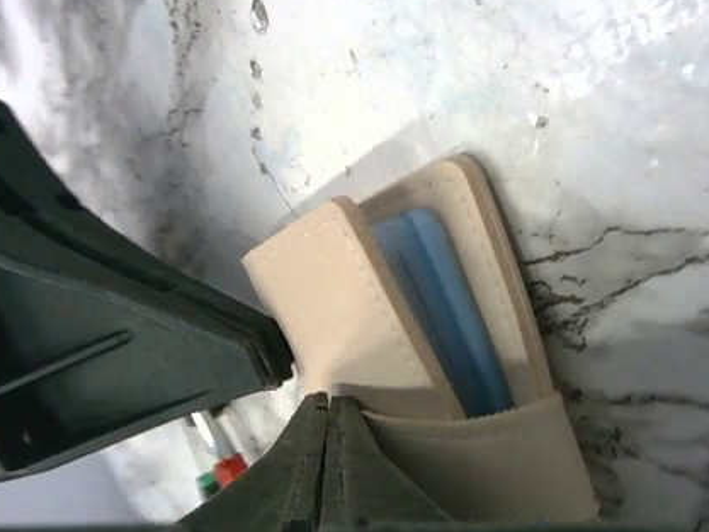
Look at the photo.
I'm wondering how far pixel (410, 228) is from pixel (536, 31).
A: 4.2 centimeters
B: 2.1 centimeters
A
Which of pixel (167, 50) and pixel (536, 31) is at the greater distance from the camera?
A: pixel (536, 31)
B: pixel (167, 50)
B
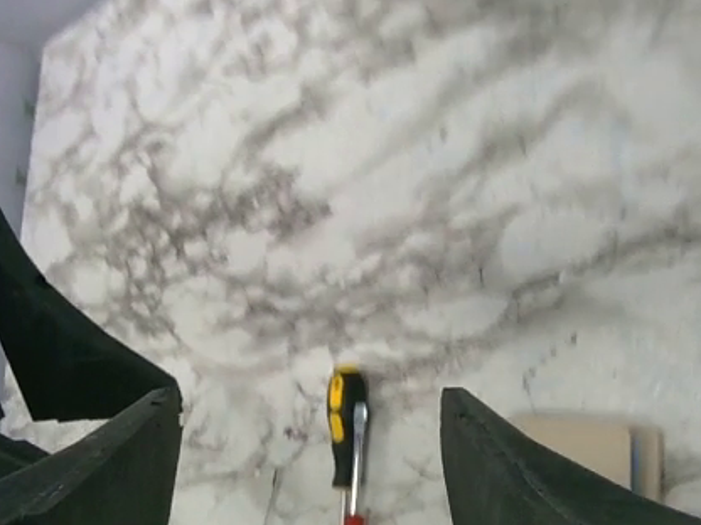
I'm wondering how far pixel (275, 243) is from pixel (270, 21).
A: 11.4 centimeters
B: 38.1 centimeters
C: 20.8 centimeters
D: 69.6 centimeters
C
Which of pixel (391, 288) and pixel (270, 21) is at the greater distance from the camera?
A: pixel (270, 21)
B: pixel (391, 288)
A
